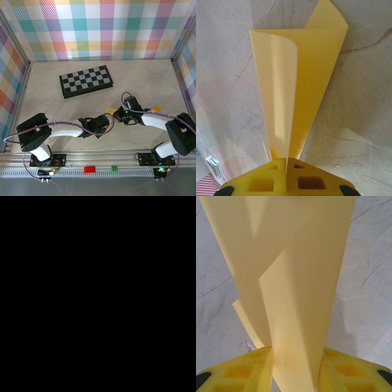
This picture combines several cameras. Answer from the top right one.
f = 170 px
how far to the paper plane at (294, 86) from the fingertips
0.045 m.
